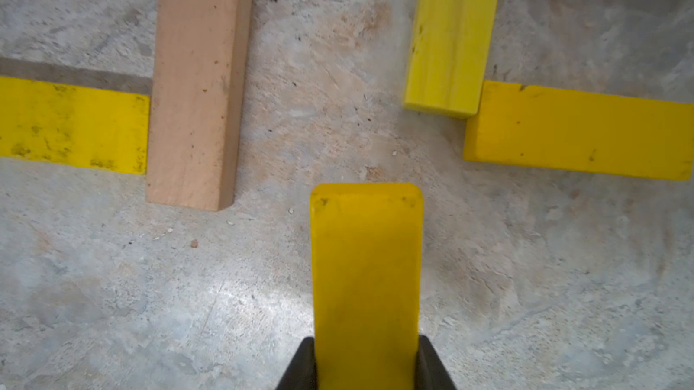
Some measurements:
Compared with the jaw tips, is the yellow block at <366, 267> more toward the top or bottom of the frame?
top

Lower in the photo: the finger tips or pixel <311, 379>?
pixel <311, 379>

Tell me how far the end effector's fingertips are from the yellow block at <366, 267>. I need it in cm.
3.7 centimetres

